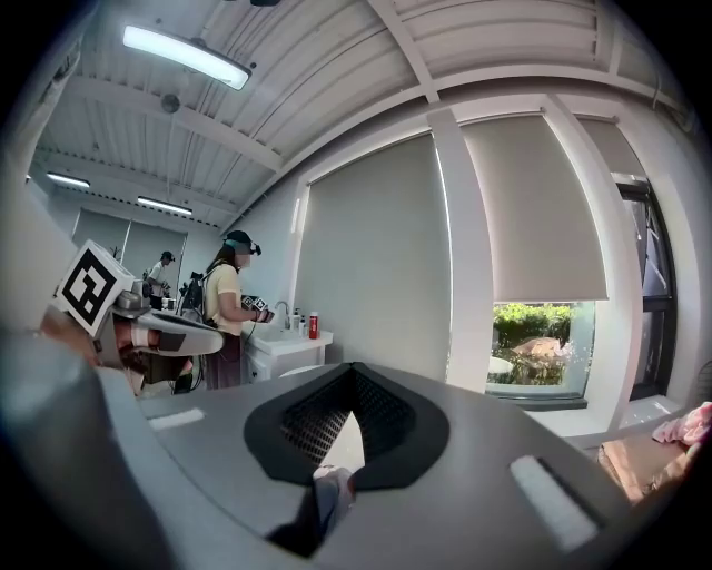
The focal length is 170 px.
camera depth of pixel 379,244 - 4.2 feet
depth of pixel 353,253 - 4.6 feet
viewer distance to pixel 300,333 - 4.1 feet
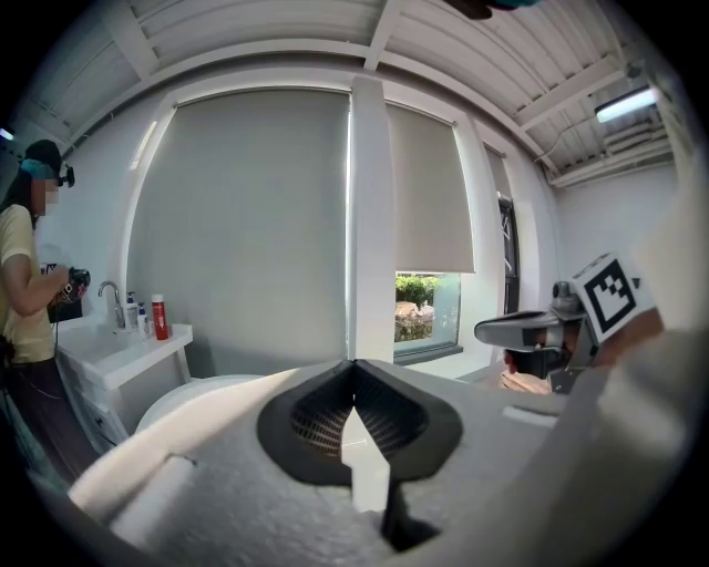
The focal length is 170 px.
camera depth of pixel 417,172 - 3.4 feet
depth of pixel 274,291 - 2.7 feet
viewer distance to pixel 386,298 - 2.7 feet
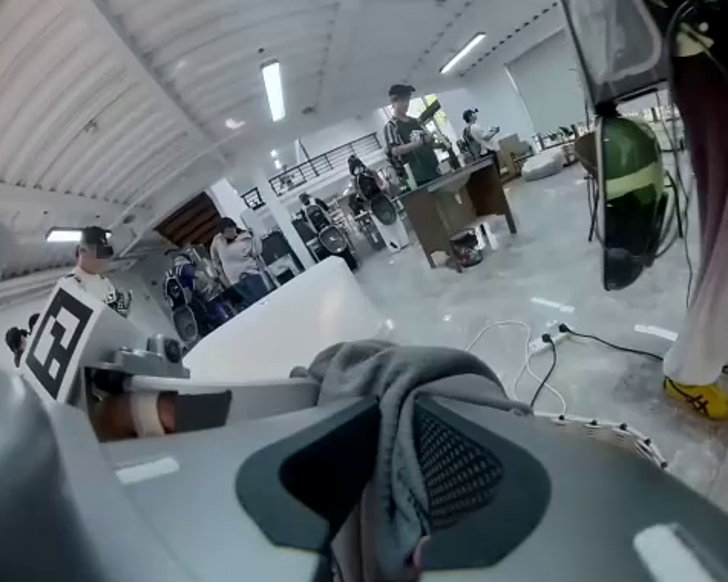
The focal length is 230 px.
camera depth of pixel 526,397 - 2.1 feet
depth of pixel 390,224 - 11.1 feet
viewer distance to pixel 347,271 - 5.3 feet
